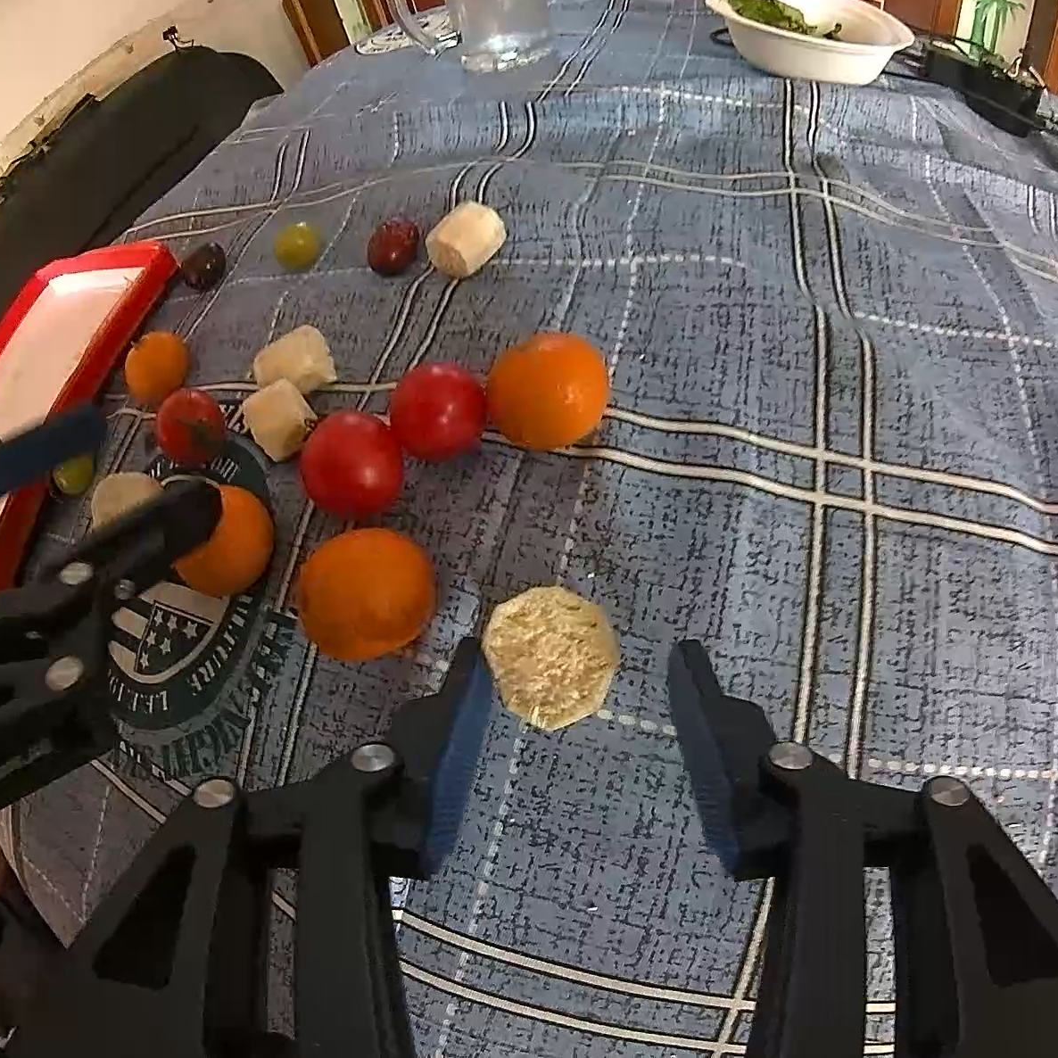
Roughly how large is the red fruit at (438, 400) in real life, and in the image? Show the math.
Physical span ≈ 2.7 cm
Opposite edges: (438, 363), (438, 459)
Span in the image = 459 - 363 = 96 px
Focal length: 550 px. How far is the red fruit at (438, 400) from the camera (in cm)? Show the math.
Depth = focal length × physical span / span in the image = 550 × 2.7 / 96 = 15.5 cm
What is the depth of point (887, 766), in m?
0.114
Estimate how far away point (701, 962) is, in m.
0.098
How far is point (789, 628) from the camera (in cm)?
13.4
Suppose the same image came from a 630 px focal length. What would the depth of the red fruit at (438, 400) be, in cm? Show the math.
Depth = focal length × physical span / span in the image = 630 × 2.7 / 96 = 17.7 cm
